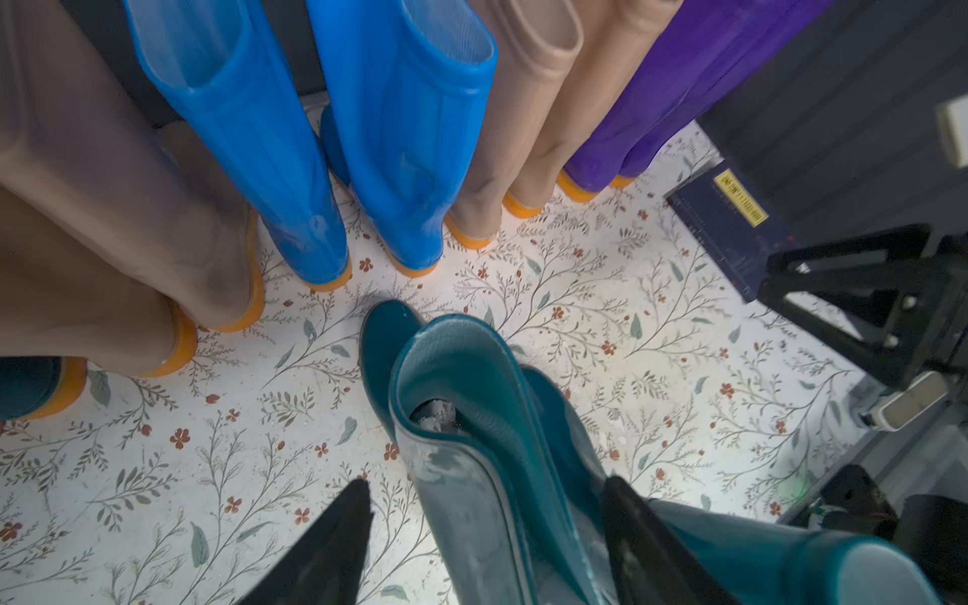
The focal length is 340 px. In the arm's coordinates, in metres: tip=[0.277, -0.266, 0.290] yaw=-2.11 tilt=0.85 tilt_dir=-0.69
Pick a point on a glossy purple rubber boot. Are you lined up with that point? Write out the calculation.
Glossy purple rubber boot: pixel (784, 26)
Going straight down, the gripper lands at: (438, 454)
Offset right in the image ≈ 0.273 m
Offset up in the image ≈ 0.329 m
Image right, in the arm's axes = (cos(yaw), sin(yaw)) = (cos(-2.11), sin(-2.11)) = (-0.513, -0.858)
Image up, in the arm's axes = (-sin(yaw), cos(yaw)) = (0.858, -0.513)
Move = offset right * image right + offset up * image up = 0.273 * (-0.513, -0.858) + 0.329 * (0.858, -0.513) = (0.142, -0.403) m
New position = tip + move = (0.277, -0.266) + (0.142, -0.403) = (0.419, -0.669) m
Distance to move = sqrt(0.142^2 + (-0.403)^2) = 0.427 m
Lined up (within 0.02 m)? 0.427 >= 0.02, so no
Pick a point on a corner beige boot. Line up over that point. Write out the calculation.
Corner beige boot: pixel (623, 26)
Going straight down, the gripper lands at: (438, 454)
Offset right in the image ≈ 0.103 m
Offset up in the image ≈ 0.263 m
Image right, in the arm's axes = (cos(yaw), sin(yaw)) = (cos(-2.11), sin(-2.11)) = (-0.513, -0.858)
Image up, in the arm's axes = (-sin(yaw), cos(yaw)) = (0.858, -0.513)
Move = offset right * image right + offset up * image up = 0.103 * (-0.513, -0.858) + 0.263 * (0.858, -0.513) = (0.173, -0.223) m
New position = tip + move = (0.277, -0.266) + (0.173, -0.223) = (0.450, -0.489) m
Distance to move = sqrt(0.173^2 + (-0.223)^2) = 0.282 m
Lined up to begin with (within 0.02 m)? 0.282 >= 0.02, so no
